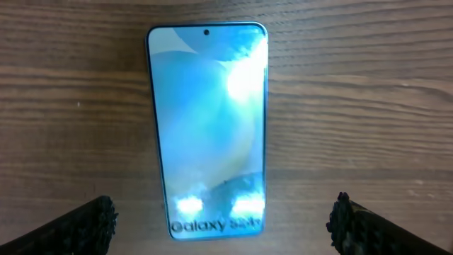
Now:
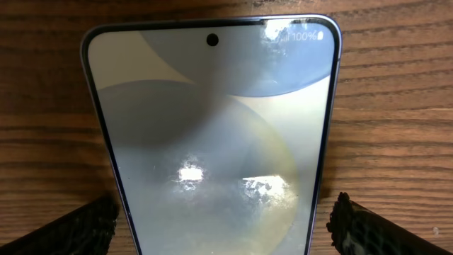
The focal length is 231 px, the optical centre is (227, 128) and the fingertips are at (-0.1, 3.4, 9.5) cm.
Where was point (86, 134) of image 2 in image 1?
[140, 84]
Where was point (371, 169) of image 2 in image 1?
[299, 113]
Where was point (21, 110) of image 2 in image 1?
[106, 68]
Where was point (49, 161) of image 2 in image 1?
[117, 100]
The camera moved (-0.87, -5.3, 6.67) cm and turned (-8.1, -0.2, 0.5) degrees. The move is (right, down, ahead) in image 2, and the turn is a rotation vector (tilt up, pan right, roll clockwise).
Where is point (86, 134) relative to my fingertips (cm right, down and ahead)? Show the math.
Match in image 1: (140, 84)
Lens distortion: small
Corrected for the turn = (140, 84) rotated by (8.1, 0.2, -0.5) degrees = (137, 50)
Parallax in y = 50 − 134 = -84 px
Pixels from centre = 50 − 128 = -78 px
Depth = (focal length × move down − pixels from centre × move ahead) / parallax = (231 × (-5.3) − (-78) × 6.67) / (-84) = (-1224.3 − (-520.26)) / (-84) = -704.04 / (-84) = 8.4 cm
Right of the camera = (x − centre x) × depth / focal length = (86 − 227) × 8.4 / 231 = -5.1 cm
Down from the camera = (y − centre y) × depth / focal length = (134 − 128) × 8.4 / 231 = 0.2 cm
From the fingertips = (right, down, depth) − fingertips = (-5.1, 0.2, 8.4) − (-0.1, 3.4, 9.5) = (-5.0, -3.2, -1.1) cm
Is that point where the fingertips would close? no
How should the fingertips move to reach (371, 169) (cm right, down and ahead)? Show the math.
Match in image 1: (299, 113)
Lens distortion: small
Corrected for the turn = (299, 113) rotated by (8.1, 0.2, -0.5) degrees = (301, 79)
Parallax in y = 79 − 169 = -90 px
Pixels from centre = 79 − 128 = -49 px
Depth = (focal length × move down − pixels from centre × move ahead) / parallax = (231 × (-5.3) − (-49) × 6.67) / (-90) = (-1224.3 − (-326.83)) / (-90) = -897.47 / (-90) = 10.0 cm
Right of the camera = (x − centre x) × depth / focal length = (371 − 227) × 10.0 / 231 = 6.2 cm
Down from the camera = (y − centre y) × depth / focal length = (169 − 128) × 10.0 / 231 = 1.8 cm
From the fingertips = (right, down, depth) − fingertips = (6.2, 1.8, 10.0) − (-0.1, 3.4, 9.5) = (6.3, -1.6, 0.5) cm
Is that point where the fingertips would close? no
